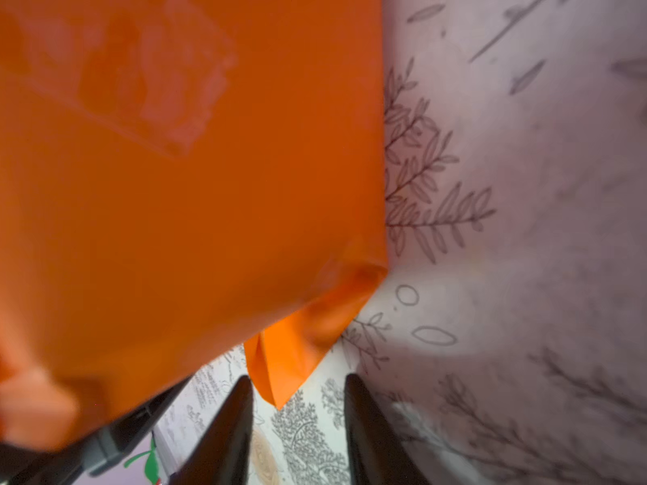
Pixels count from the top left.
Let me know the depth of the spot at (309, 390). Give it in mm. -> 120 mm
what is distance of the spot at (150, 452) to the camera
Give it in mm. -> 592 mm
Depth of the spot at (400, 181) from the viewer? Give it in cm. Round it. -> 7 cm
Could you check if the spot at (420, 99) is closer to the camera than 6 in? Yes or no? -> Yes
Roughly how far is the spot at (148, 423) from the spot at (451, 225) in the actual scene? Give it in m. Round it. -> 0.13 m
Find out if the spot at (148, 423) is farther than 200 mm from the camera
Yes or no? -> No
